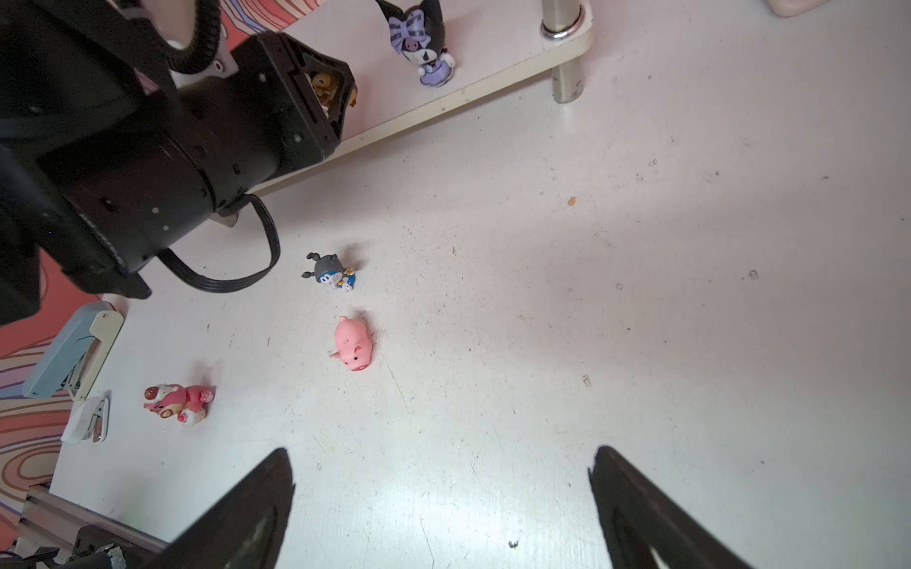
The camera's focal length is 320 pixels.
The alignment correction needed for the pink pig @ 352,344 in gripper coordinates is 3 inches to the left and 4 inches down.
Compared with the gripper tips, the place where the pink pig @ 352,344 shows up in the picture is higher.
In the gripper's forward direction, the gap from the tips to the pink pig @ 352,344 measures 7 inches.
